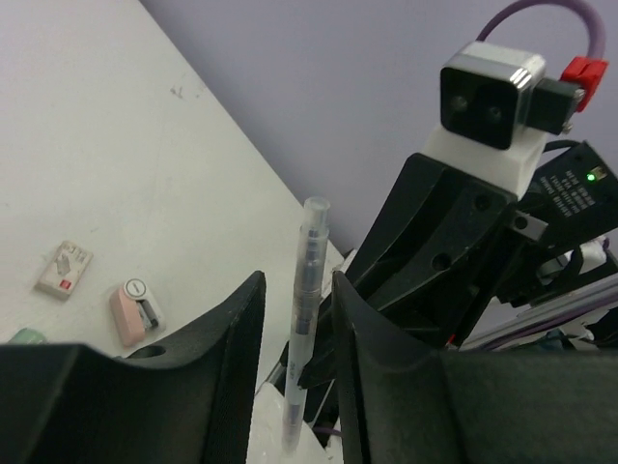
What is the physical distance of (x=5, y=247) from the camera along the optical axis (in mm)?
354

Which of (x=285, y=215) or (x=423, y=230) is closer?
(x=423, y=230)

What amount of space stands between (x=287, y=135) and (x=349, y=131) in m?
0.132

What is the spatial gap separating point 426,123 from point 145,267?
0.516 meters

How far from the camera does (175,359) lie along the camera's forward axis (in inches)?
2.75

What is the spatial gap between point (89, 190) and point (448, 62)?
43.1 cm

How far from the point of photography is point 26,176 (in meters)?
0.403

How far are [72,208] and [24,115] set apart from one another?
0.131 metres

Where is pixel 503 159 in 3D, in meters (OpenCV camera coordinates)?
(0.094, -0.038, 0.187)

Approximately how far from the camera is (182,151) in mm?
600

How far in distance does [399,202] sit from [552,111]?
7.9 cm

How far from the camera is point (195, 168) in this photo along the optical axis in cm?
60.2

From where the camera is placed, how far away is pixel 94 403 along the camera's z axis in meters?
0.039

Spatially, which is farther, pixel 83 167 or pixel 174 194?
pixel 174 194

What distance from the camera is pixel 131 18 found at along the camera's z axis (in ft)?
2.247

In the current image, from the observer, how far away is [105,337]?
377mm

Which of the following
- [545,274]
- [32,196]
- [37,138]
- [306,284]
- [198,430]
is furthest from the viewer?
[37,138]

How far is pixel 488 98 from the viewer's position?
0.568 feet

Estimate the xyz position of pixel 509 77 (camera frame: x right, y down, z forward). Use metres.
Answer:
(0.084, -0.068, 0.161)

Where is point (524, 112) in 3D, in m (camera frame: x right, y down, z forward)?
(0.098, -0.057, 0.174)

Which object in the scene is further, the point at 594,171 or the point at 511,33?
the point at 511,33

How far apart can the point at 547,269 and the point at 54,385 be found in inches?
13.09

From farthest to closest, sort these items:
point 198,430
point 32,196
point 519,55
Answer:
point 32,196, point 519,55, point 198,430
